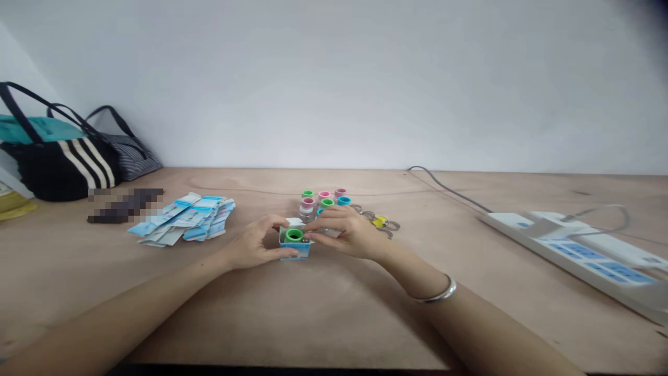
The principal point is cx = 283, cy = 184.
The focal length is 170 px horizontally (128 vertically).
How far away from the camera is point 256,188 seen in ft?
1.63

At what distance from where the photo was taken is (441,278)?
190mm

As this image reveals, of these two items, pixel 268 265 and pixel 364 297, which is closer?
pixel 364 297

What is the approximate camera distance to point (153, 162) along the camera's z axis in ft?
1.98

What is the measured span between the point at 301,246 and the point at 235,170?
0.46m

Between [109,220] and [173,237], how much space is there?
0.630ft

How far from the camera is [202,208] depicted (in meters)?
0.36

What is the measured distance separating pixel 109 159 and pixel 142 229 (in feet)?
1.21

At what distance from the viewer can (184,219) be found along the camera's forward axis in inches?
12.91

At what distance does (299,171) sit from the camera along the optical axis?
2.119ft

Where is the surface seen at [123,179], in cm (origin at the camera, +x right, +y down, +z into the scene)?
(-52.6, -2.1, 54.8)

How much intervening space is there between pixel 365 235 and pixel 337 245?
4.1 centimetres

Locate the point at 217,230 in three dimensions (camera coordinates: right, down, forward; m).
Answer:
(-0.125, 0.116, 0.316)

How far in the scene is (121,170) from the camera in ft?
1.73

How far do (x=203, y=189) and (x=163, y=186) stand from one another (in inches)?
5.59

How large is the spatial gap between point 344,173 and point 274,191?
317 millimetres

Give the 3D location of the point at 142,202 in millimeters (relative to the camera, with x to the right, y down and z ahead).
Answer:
(-378, 64, 448)

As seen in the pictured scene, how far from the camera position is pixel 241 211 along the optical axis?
0.41 metres

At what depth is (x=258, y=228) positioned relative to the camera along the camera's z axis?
9.68 inches
